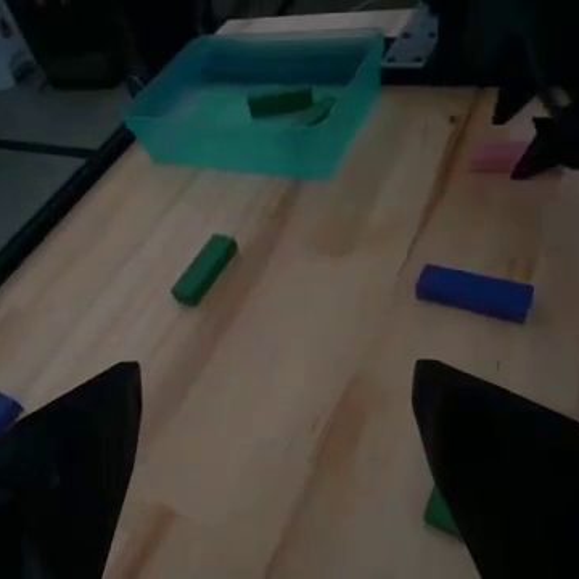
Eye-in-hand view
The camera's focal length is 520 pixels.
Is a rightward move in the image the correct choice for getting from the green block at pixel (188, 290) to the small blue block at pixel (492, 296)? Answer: yes
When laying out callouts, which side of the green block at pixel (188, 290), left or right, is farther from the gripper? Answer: left
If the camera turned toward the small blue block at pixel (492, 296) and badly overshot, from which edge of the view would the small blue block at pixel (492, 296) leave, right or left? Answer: left
